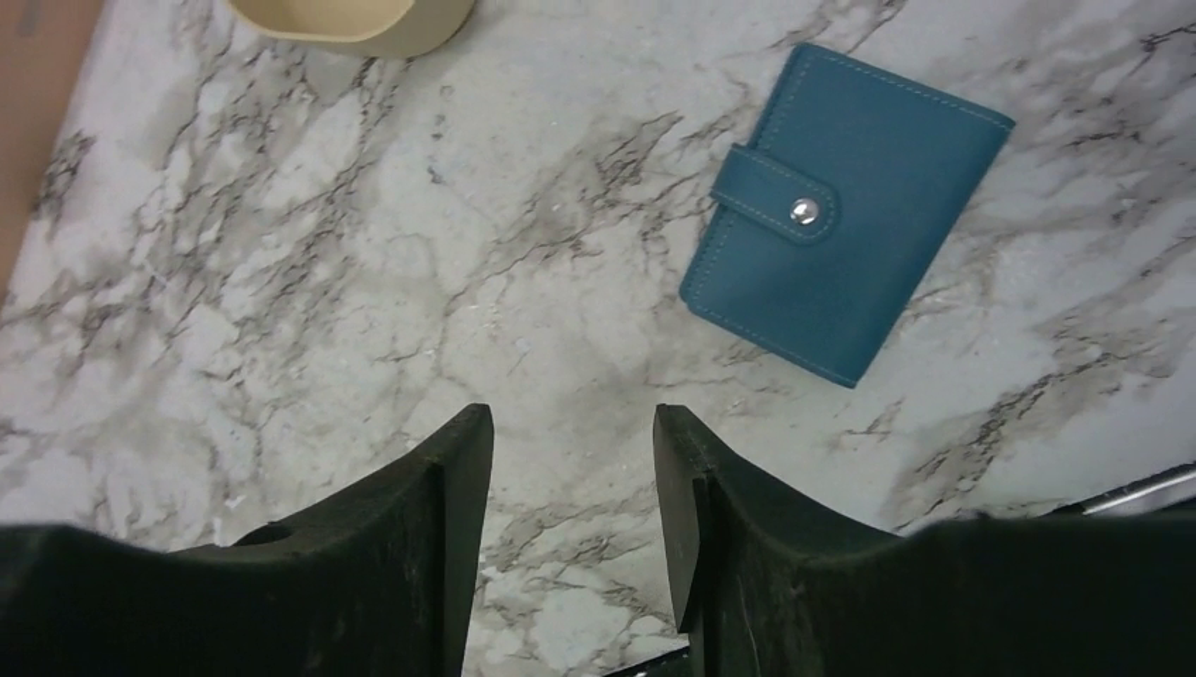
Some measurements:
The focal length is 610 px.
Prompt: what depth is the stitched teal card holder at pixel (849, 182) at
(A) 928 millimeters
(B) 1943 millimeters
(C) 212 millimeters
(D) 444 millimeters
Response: C

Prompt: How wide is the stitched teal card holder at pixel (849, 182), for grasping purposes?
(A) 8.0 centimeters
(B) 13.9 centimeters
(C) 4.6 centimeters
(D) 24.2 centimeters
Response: A

